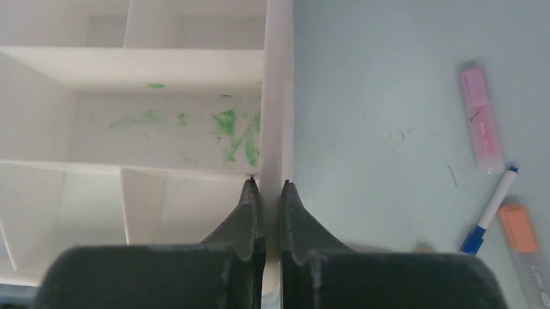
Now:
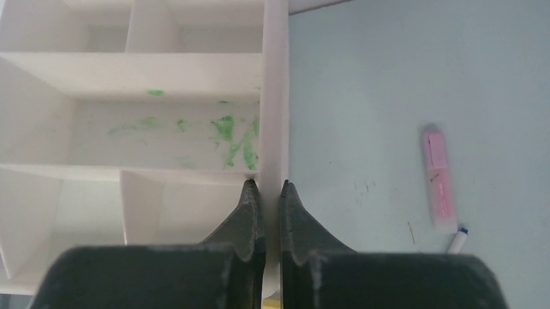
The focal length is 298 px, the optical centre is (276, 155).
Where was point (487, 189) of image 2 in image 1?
[541, 122]
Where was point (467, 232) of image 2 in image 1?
[516, 171]
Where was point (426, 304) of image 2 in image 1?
on the gripper
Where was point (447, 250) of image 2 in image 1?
[494, 190]
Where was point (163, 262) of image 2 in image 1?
on the gripper
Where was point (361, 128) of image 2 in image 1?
[392, 76]
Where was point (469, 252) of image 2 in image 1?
[521, 191]
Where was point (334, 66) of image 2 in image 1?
[359, 19]
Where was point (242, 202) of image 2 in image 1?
on the gripper
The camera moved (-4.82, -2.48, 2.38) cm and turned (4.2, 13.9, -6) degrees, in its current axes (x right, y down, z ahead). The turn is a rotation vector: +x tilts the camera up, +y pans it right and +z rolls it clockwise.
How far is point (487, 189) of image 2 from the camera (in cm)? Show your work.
Match in image 1: (541, 122)
Lens distortion: small
Without the rotation = (541, 122) rotated by (-4.2, -13.9, 6) degrees = (433, 167)
Parallax in x = 433 - 487 = -54 px
Pixels from centre = 433 - 276 = 157 px
Depth = (focal length * move right - pixels from centre * move ahead) / parallax = (298 * (-4.82) - 157 * 2.38) / (-54) = (-1436.36 - 373.66) / (-54) = -1810.02 / (-54) = 33.5 cm
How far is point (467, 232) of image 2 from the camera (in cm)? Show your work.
Match in image 1: (516, 171)
Lens distortion: small
Without the rotation = (516, 171) rotated by (-4.2, -13.9, 6) degrees = (413, 208)
Parallax in x = 413 - 467 = -54 px
Pixels from centre = 413 - 276 = 137 px
Depth = (focal length * move right - pixels from centre * move ahead) / parallax = (298 * (-4.82) - 137 * 2.38) / (-54) = (-1436.36 - 326.06) / (-54) = -1762.42 / (-54) = 32.6 cm
